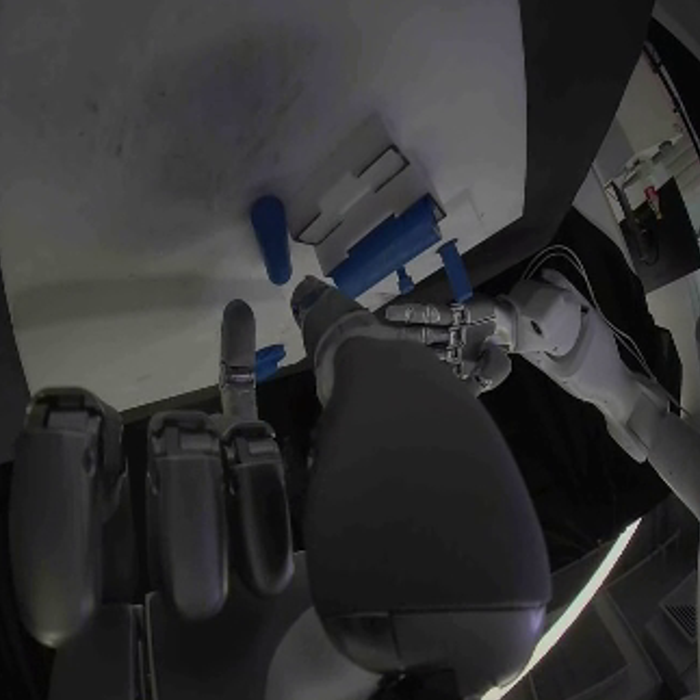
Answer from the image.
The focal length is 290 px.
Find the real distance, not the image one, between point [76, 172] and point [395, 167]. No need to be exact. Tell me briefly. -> From point [76, 172] to point [395, 167] it is 11 cm.
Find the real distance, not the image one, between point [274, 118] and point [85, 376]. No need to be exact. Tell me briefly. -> From point [274, 118] to point [85, 376] it is 16 cm.
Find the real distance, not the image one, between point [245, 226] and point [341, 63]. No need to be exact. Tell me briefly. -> From point [245, 226] to point [341, 63] it is 7 cm.
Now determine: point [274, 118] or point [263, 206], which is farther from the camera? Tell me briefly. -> Comparing point [274, 118] with point [263, 206], the object at greater depth is point [263, 206].
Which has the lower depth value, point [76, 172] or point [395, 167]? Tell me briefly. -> Of point [76, 172] and point [395, 167], the shallower in depth is point [76, 172].
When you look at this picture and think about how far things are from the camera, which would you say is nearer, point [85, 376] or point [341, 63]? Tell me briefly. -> Looking at point [85, 376] and point [341, 63], what sits nearer the lens is point [341, 63].
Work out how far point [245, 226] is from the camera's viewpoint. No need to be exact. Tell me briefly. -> The distance from the camera to point [245, 226] is 12 cm.
